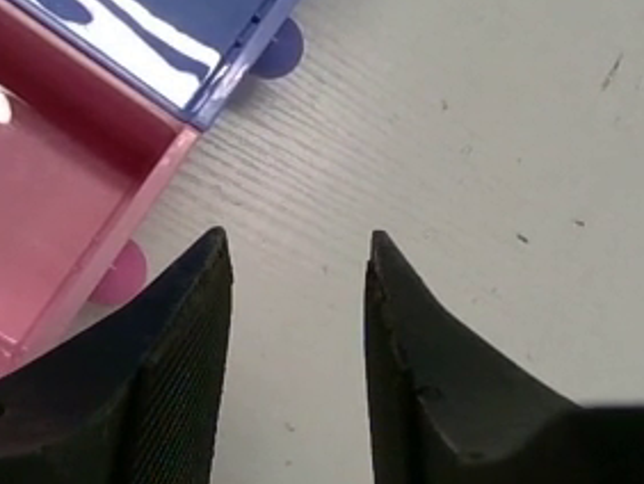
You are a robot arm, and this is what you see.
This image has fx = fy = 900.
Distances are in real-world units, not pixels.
distance the spot at pixel [597, 58] and the spot at pixel [419, 17]
Tell me briefly.
Answer:
Around 0.067 m, point to point.
what's the real distance the spot at pixel [553, 245] to the spot at pixel [569, 58]
Tell me briefly.
Answer:
0.065 m or so.
How much depth separates the spot at pixel [44, 65] from the spot at pixel [569, 58]? Tell me briefly.
Answer:
It's 0.083 m farther away.
Check: the spot at pixel [553, 245] nearer than 0.7 m to camera? Reply YES or NO.
Answer:
YES.
